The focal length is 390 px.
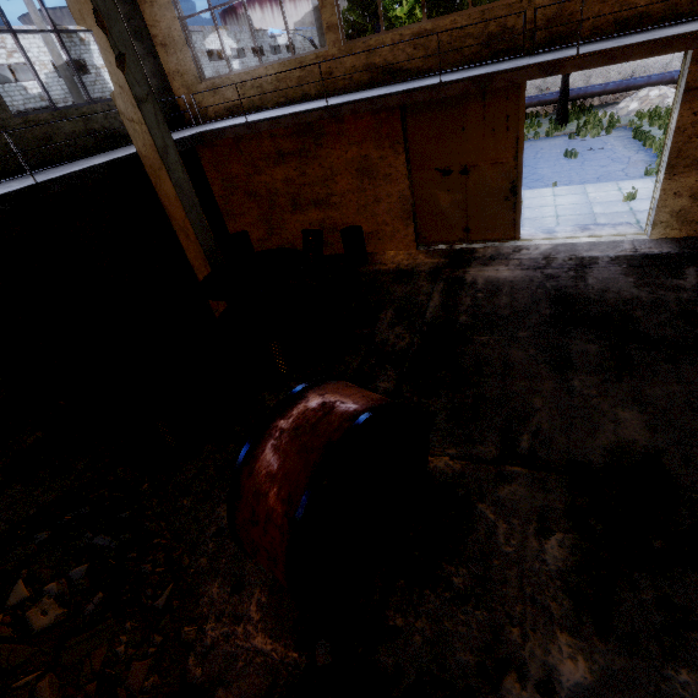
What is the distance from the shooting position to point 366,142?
387 inches

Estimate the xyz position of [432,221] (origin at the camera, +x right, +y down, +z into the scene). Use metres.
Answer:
(2.35, -3.57, 10.75)

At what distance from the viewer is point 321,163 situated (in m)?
10.6

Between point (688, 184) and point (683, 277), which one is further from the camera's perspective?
point (688, 184)

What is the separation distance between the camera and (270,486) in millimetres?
3341

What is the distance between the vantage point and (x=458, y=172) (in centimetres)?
975

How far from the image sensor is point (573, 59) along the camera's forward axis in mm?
5682

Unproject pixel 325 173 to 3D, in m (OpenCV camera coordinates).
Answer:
(-0.64, -4.82, 10.69)

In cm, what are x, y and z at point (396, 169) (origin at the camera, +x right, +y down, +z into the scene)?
(123, -463, 997)

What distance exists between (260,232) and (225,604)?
10.6m

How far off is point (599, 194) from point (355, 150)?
8637 mm

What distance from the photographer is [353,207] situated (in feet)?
36.1

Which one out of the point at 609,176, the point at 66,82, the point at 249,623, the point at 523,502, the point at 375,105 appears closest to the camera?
the point at 249,623

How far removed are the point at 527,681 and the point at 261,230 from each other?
1216 centimetres

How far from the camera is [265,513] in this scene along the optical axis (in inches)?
131

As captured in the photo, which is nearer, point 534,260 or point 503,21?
point 503,21

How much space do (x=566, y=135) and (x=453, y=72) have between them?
642 inches

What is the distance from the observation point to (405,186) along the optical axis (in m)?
10.1

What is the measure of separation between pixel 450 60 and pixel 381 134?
2.11 meters

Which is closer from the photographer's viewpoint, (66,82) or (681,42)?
(681,42)

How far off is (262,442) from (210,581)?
2.36 metres

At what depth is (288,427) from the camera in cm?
355

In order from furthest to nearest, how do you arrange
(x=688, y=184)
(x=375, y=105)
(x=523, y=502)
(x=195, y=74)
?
(x=195, y=74) → (x=688, y=184) → (x=375, y=105) → (x=523, y=502)
